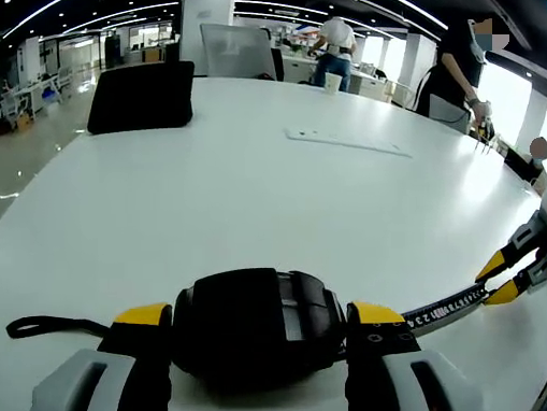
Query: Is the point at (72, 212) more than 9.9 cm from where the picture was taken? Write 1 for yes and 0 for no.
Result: 1
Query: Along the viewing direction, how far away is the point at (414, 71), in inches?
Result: The camera is separated from the point at (414, 71) by 153.0 in.
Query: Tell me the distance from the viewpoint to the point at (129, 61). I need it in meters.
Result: The camera is separated from the point at (129, 61) by 3.541 m.
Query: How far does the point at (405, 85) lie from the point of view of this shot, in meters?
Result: The distance from the camera to the point at (405, 85) is 4.238 m.
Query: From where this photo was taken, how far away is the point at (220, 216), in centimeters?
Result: In this image, the depth of the point at (220, 216) is roughly 22.9 cm.
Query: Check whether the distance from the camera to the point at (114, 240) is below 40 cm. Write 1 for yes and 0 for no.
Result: 1
